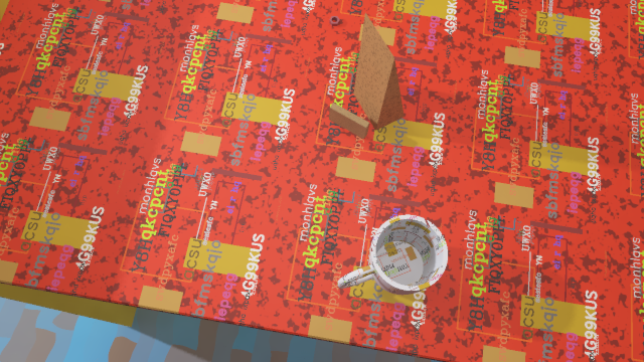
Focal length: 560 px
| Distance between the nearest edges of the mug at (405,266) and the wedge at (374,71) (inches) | 6 |
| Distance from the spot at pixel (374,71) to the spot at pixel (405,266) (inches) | 9 |
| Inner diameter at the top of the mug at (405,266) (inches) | 3 |
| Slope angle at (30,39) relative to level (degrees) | 0 |
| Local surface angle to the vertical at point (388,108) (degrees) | 0 |
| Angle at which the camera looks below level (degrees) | 71 |
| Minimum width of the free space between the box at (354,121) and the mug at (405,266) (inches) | 5 |
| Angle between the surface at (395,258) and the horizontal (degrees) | 0 |
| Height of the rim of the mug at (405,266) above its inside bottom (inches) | 3 |
